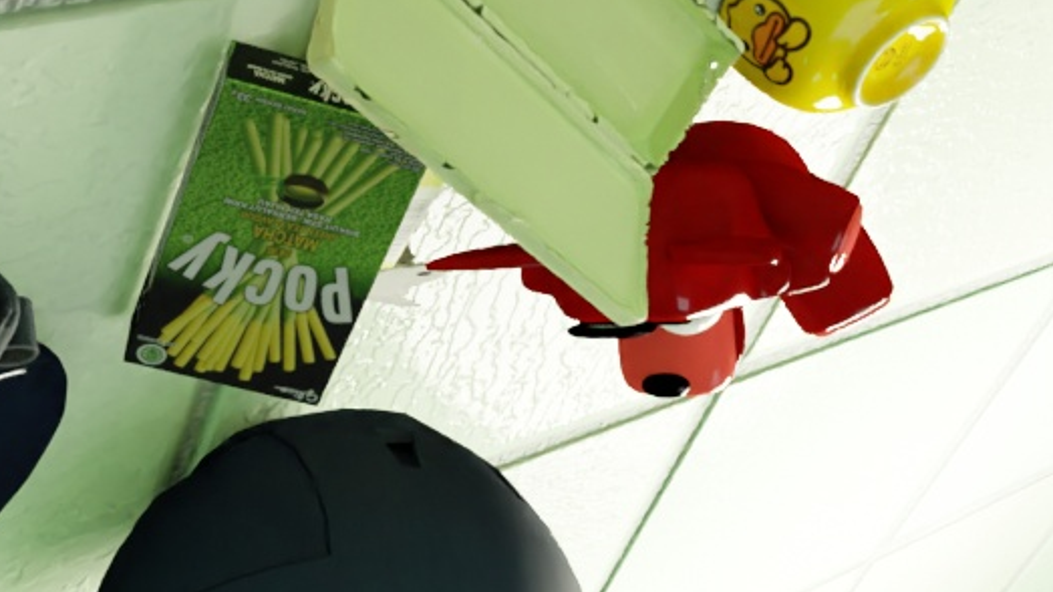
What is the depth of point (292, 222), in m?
0.694
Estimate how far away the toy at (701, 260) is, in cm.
82.9
